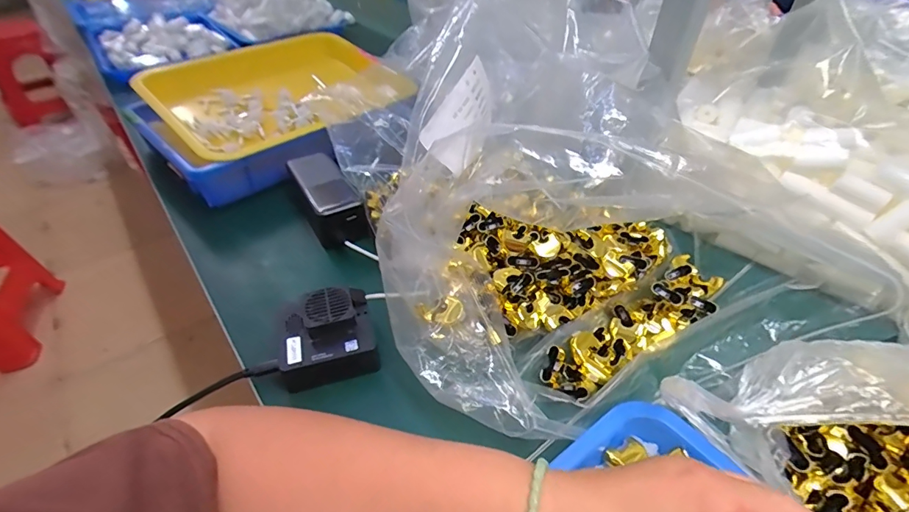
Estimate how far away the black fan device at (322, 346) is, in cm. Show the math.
Edges: (330, 287), (329, 383)
Real span: about 8.2 cm
Apparent span = sqrt((330 - 329)^2 + (383 - 287)^2) = 96 px
Focal length: about 430 px
Depth = focal length * real span / apparent span = 430 * 8.2 / 96 = 36.7 cm
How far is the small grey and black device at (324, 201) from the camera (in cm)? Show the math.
Edges: (308, 155), (340, 246)
Real span: about 11.4 cm
Apparent span = sqrt((340 - 308)^2 + (246 - 155)^2) = 96 px
Depth = focal length * real span / apparent span = 430 * 11.4 / 96 = 51.1 cm
